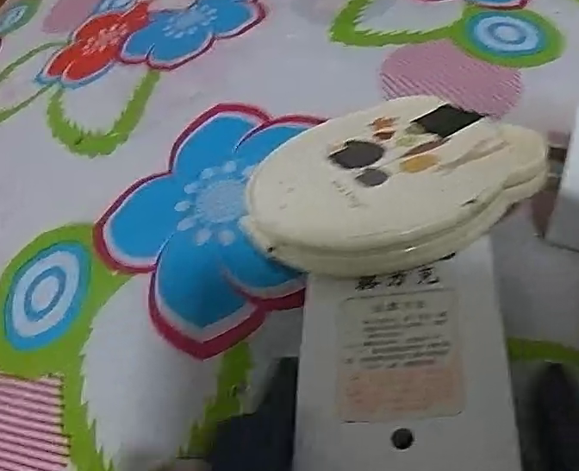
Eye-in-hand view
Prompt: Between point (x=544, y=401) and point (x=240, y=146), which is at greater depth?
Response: point (x=240, y=146)

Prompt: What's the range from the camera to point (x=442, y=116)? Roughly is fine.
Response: approx. 147 millimeters

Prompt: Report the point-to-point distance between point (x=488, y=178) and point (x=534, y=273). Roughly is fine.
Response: approx. 32 millimeters

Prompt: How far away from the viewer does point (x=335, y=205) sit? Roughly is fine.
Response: approx. 128 millimeters

